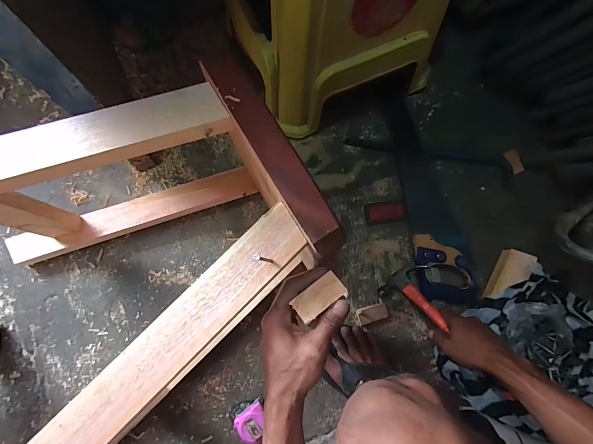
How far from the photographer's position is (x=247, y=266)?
1.094ft

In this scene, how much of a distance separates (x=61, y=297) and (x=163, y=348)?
436mm

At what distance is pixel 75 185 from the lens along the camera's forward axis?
0.67 m

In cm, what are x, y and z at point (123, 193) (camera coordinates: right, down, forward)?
(-36.1, -5.9, 67.3)

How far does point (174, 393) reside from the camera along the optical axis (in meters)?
0.58

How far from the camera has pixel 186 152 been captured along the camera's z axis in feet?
2.27

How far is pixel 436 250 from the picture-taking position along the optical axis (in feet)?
2.08

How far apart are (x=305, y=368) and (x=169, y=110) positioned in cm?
32.8

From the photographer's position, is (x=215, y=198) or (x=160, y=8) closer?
(x=215, y=198)

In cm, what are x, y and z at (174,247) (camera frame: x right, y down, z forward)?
(-24.4, 5.2, 64.5)

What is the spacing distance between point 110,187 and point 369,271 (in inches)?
22.14

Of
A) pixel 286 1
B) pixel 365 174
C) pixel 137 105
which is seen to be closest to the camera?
pixel 137 105

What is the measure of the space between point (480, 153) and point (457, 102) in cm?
12.7

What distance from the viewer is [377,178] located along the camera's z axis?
684 millimetres

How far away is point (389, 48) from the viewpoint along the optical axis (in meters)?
0.56

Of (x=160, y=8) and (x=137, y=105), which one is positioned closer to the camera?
(x=137, y=105)

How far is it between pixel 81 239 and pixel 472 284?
2.458 ft

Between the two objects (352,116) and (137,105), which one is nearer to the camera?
(137,105)

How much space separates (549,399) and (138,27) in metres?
0.96

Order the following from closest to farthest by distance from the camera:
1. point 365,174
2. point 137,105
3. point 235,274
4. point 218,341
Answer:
point 235,274
point 137,105
point 218,341
point 365,174

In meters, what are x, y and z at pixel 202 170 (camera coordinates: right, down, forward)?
(-0.201, -0.109, 0.687)

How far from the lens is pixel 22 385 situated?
0.57 metres

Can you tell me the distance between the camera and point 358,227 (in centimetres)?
66.4
